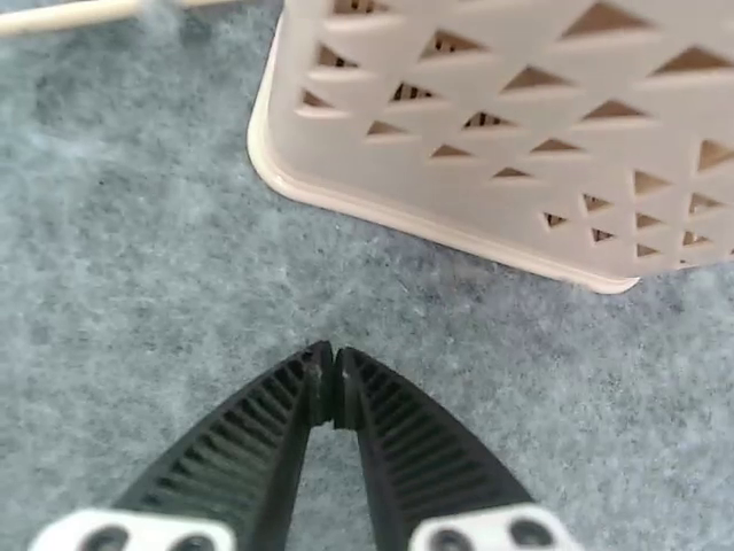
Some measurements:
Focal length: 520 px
How far back from the lens is the surface at <225, 434>?
A. 37.7 cm
B. 9.8 cm
C. 19.3 cm
Answer: B
How far would I have to move to get from the basket wall at <505, 126> to the surface at <577, 278> in a straight line?
A. 28.9 cm
B. 8.8 cm
C. 16.0 cm
Answer: B
How far is the basket wall at <505, 126> from where the picture was taken?
A. 9.7 cm
B. 6.3 cm
Answer: A
nearer the camera? the surface at <384, 350> or the surface at <310, 69>
A. the surface at <310, 69>
B. the surface at <384, 350>
Answer: A
If you measured straight from the surface at <310, 69> to the surface at <263, 64> with a ruler, what would you get?
A. 3.4 cm
B. 7.4 cm
C. 1.6 cm
Answer: B
From the camera, how far is the surface at <88, 215>?
A. 6.4 cm
B. 13.8 cm
C. 29.4 cm
Answer: B
